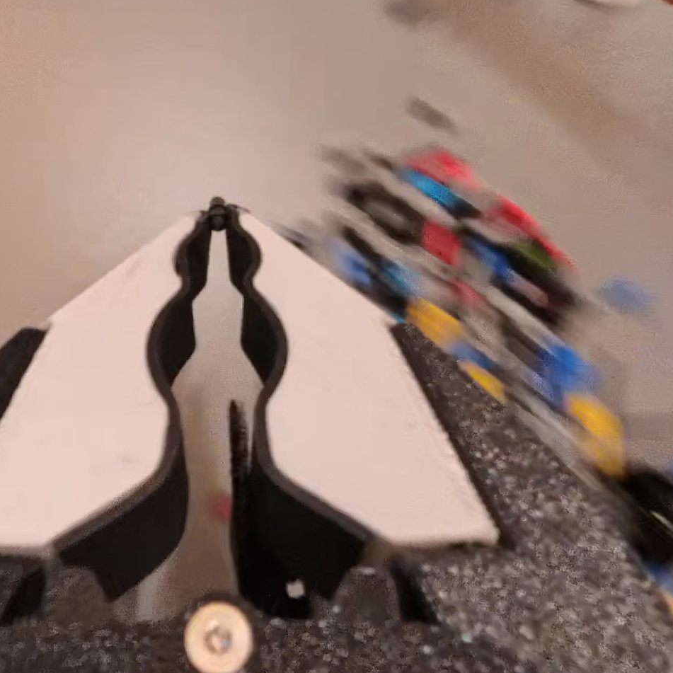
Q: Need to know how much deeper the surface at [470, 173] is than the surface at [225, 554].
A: Approx. 7.7cm
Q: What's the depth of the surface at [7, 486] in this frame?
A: Approx. 6.5cm
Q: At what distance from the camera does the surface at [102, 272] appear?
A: Approx. 19.1cm
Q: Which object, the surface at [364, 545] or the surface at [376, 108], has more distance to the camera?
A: The surface at [376, 108]
